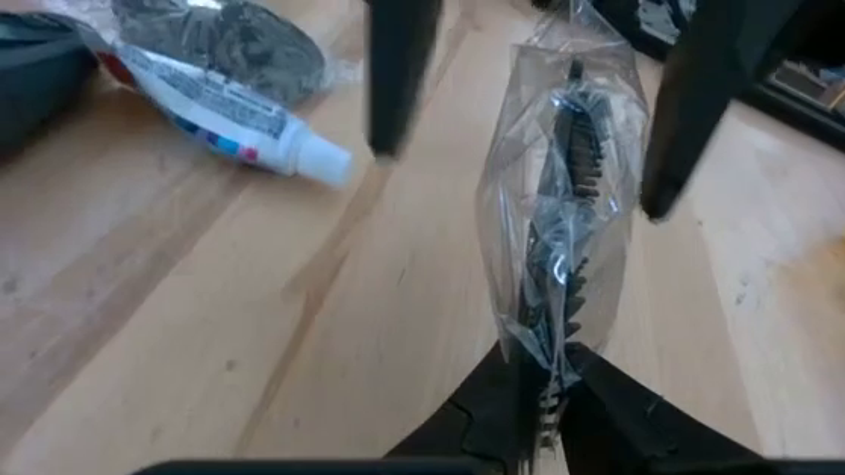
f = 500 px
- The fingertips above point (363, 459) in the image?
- Yes.
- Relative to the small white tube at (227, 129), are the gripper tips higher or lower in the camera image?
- Lower.
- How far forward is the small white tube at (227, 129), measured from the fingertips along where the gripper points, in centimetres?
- Approx. 9.7 cm.
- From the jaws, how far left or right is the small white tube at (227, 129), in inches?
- Left by 4.3 in.
